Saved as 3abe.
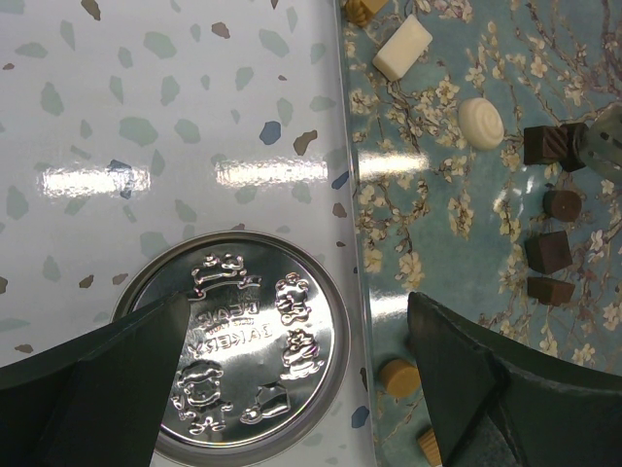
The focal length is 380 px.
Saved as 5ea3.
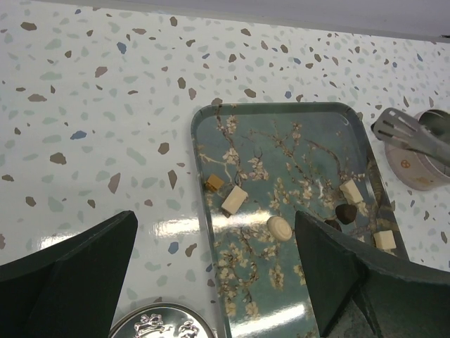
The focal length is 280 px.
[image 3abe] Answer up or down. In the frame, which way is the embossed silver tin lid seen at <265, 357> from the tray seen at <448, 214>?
down
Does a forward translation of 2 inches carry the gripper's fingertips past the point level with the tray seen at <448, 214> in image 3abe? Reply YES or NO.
NO
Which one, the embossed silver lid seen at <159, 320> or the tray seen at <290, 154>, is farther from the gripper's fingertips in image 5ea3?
the tray
